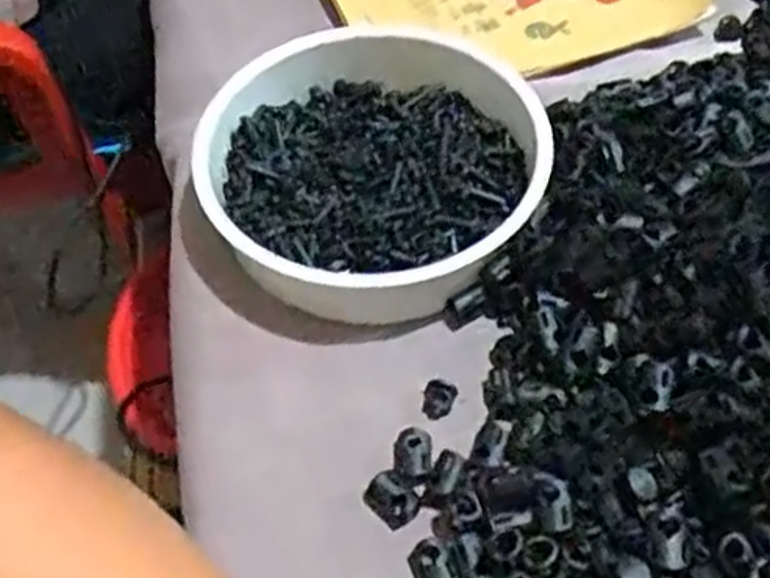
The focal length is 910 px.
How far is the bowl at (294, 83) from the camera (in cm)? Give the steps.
Edge pixels: (191, 176), (551, 176)
Physical size ≈ 17.4 cm
Size in the image = 551 - 191 = 360 px
Distance = focal length · physical size / size in the image = 910 · 17.4 / 360 = 44.0 cm
